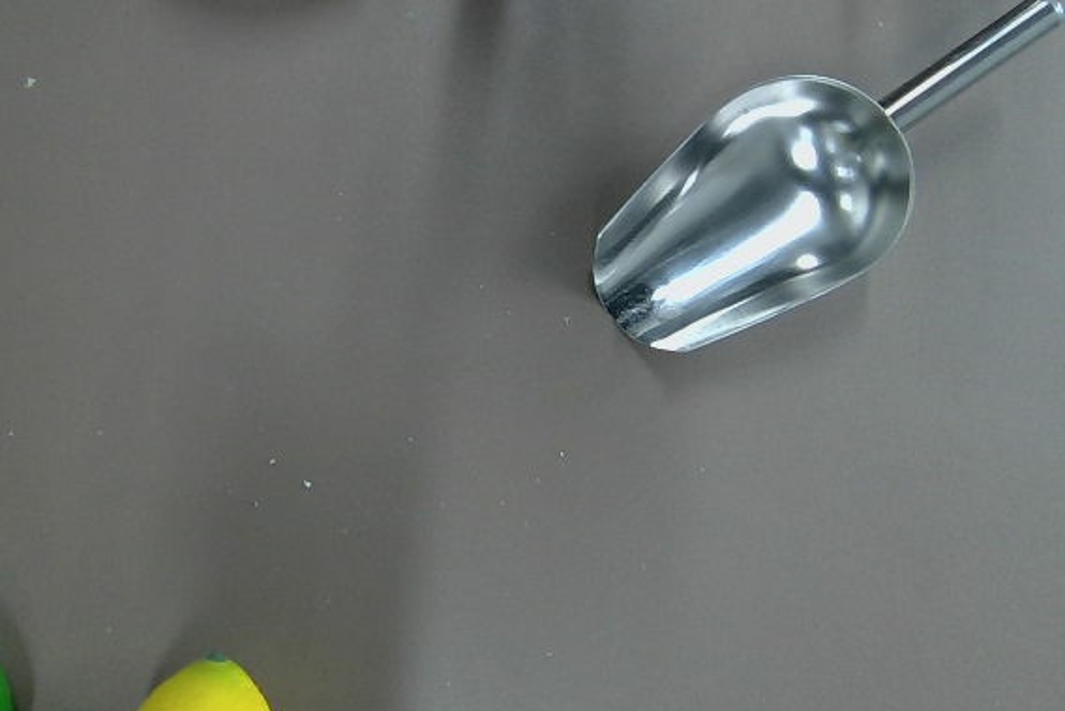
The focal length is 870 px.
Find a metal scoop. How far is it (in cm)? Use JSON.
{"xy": [779, 203], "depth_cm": 40.0}
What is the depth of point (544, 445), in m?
0.403
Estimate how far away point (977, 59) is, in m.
0.386
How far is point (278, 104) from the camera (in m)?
0.437
